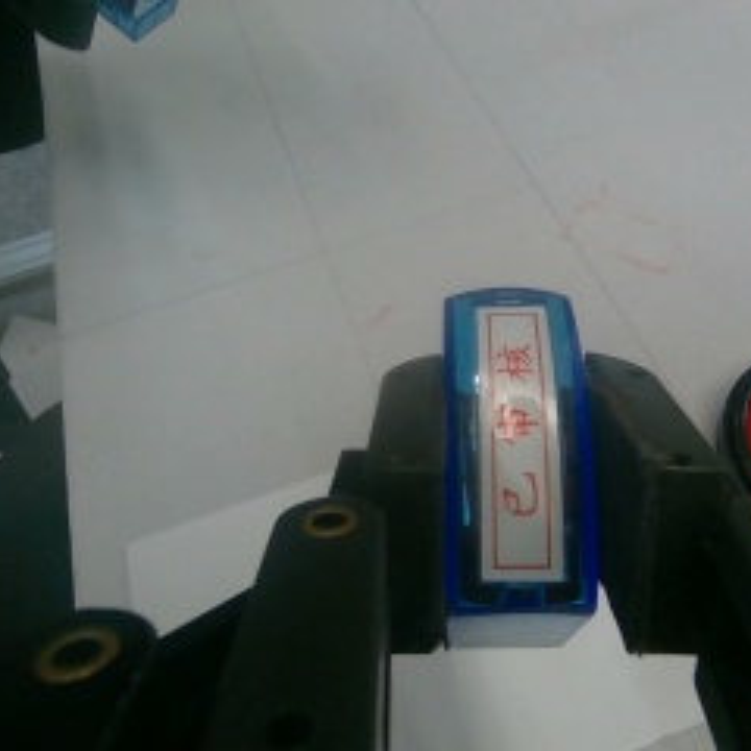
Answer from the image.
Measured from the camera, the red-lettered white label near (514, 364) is 92 millimeters away.
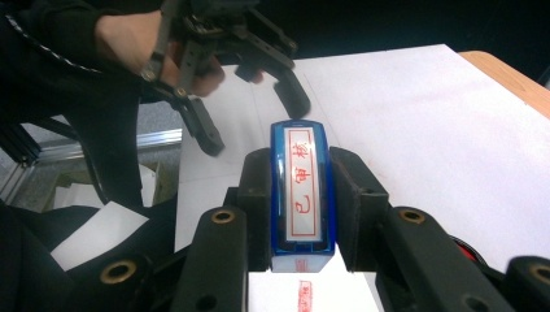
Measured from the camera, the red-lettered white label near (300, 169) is 89 millimeters away.
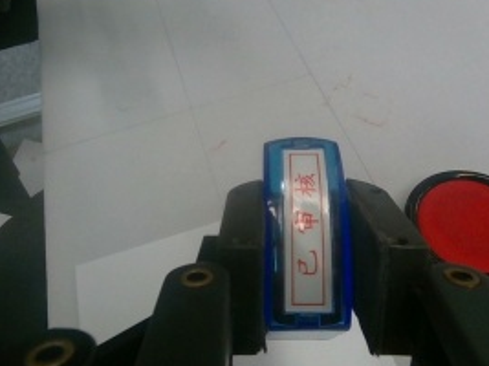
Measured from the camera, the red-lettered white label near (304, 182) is 93 millimeters away.
